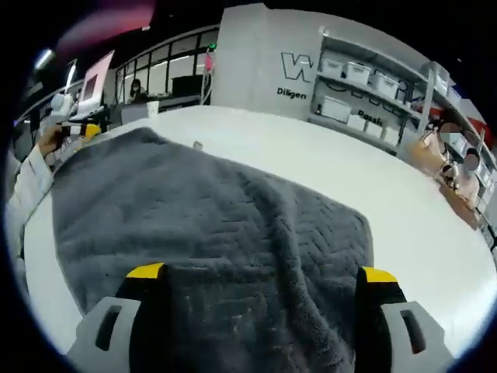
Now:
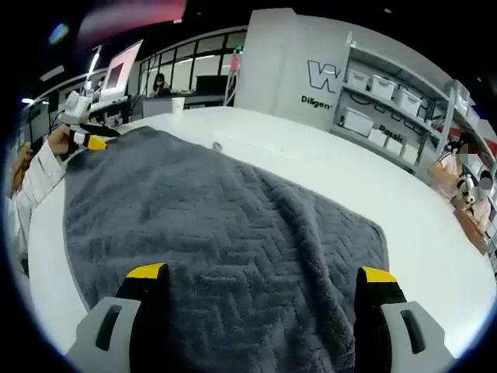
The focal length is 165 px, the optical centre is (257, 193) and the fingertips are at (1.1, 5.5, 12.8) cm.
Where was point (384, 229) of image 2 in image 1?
[368, 218]
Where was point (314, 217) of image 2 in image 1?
[289, 208]
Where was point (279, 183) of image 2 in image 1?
[256, 176]
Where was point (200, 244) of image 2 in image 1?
[176, 240]
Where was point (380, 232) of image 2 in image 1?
[364, 222]
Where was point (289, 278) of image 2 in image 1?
[261, 269]
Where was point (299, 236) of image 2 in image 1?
[273, 227]
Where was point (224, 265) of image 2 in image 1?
[196, 258]
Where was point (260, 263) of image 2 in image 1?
[233, 256]
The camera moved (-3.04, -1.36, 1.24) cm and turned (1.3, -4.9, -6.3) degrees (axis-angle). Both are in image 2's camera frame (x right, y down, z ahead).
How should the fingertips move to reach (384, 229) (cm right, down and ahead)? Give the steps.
Same point in image 1: (368, 218)
Lens distortion: too large to triangulate
Depth ~ 21.6 cm
Right of the camera ~ 21.8 cm
Down from the camera ~ 6.1 cm
Offset = (right, down, depth) - fingertips = (21.8, 6.1, 21.6) - (1.1, 5.5, 12.8) = (20.7, 0.6, 8.8) cm
If I closed now, would that point be between the fingertips? no
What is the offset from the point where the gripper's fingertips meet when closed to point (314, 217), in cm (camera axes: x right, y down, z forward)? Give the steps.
Same point in image 1: (289, 208)
Lens distortion: too large to triangulate
Depth ~ 19.8 cm
Right of the camera ~ 7.2 cm
Down from the camera ~ 3.0 cm
Offset = (right, down, depth) - fingertips = (7.2, 3.0, 19.8) - (1.1, 5.5, 12.8) = (6.1, -2.5, 7.0) cm
If I closed now, would that point be between the fingertips? no
